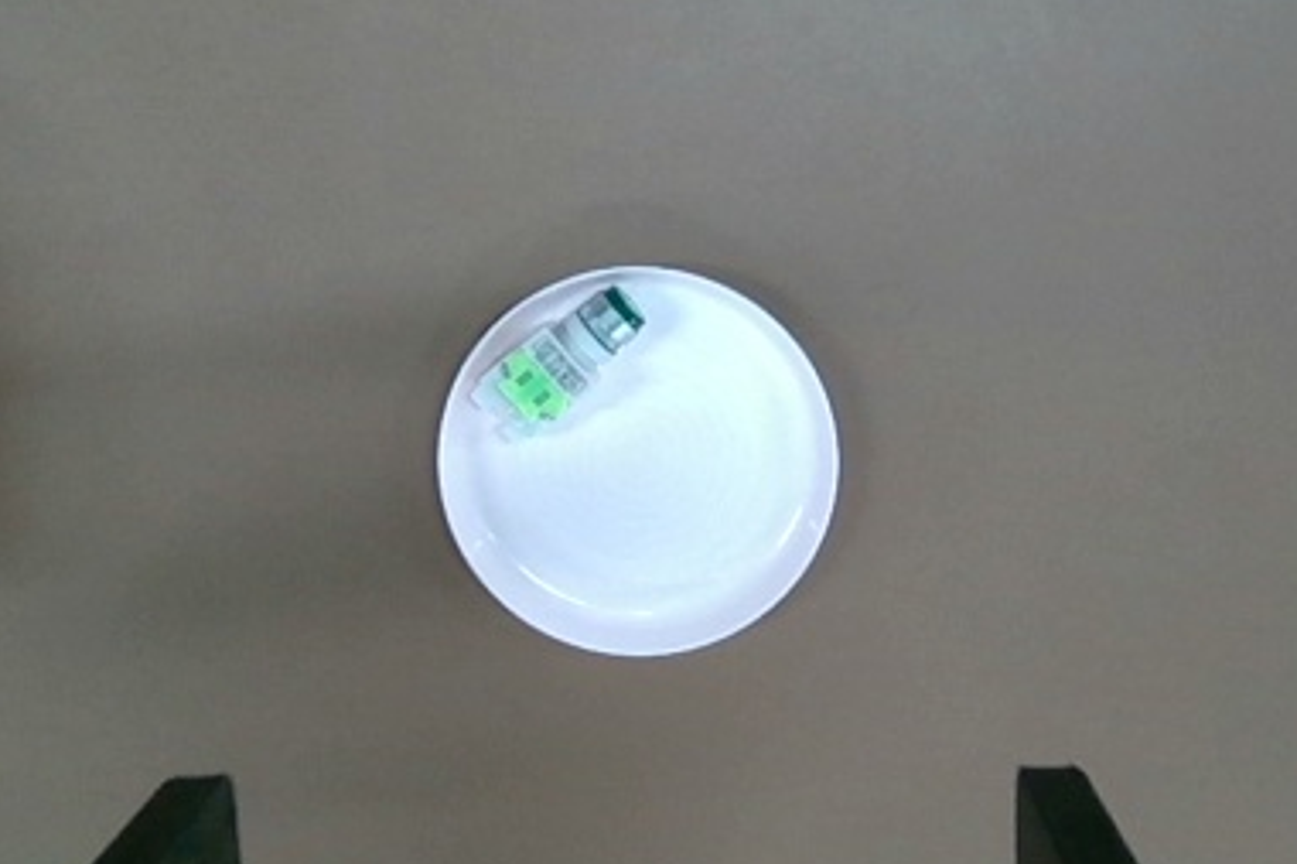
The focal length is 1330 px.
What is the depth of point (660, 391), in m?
0.621
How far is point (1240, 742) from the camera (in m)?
0.651
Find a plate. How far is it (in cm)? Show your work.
Location: (643, 531)
Edges: (438, 461), (837, 461)
Apparent size = 837 - 438 = 399 px
Physical size ≈ 18.5 cm
Depth = focal length * physical size / apparent size = 1330 * 18.5 / 399 = 61.7 cm
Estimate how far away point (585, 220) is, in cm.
61.1
